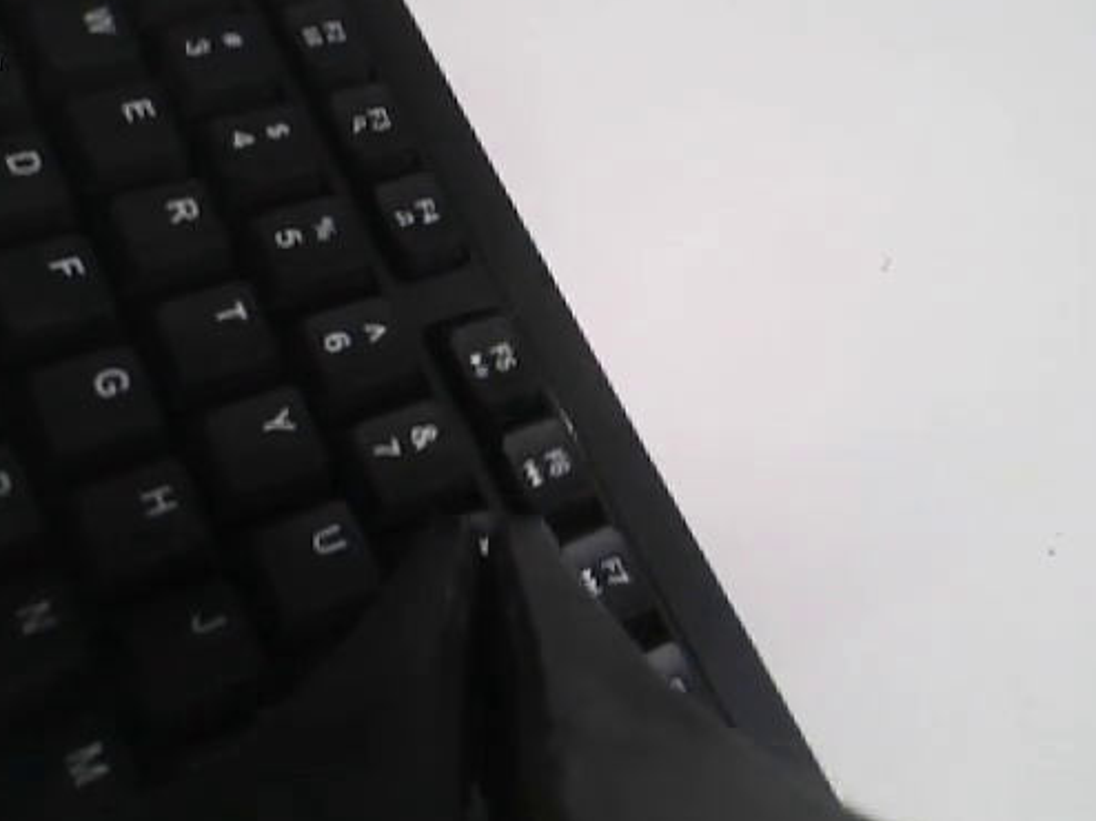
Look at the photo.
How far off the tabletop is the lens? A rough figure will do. The camera is at 0.17 m.
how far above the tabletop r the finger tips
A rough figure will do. I'd estimate 0.05 m.
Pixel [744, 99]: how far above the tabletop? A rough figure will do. Its height is 0.00 m.
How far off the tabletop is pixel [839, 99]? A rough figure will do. Its height is 0.00 m.
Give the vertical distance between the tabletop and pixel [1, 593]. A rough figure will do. It's 0.02 m up.
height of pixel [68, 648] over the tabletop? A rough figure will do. Its height is 0.02 m.
